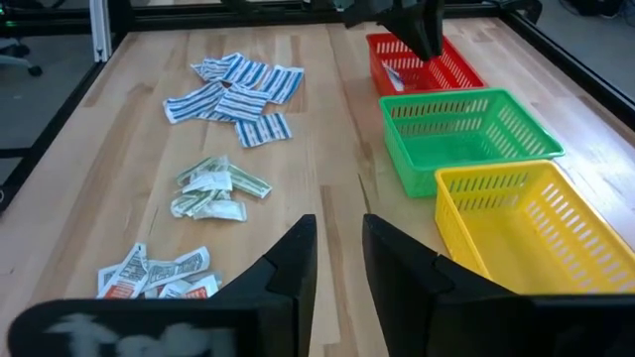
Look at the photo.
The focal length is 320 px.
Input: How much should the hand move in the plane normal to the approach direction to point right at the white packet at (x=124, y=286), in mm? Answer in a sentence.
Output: It's 168 millimetres left and 121 millimetres down.
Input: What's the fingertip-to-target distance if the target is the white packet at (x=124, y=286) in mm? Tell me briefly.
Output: Close to 238 millimetres.
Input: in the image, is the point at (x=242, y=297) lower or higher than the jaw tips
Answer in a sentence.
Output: In the image, the point at (x=242, y=297) appears lower than the jaw tips.
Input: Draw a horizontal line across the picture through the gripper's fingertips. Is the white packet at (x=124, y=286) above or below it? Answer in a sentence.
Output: The white packet at (x=124, y=286) appears below the gripper's fingertips in the picture.
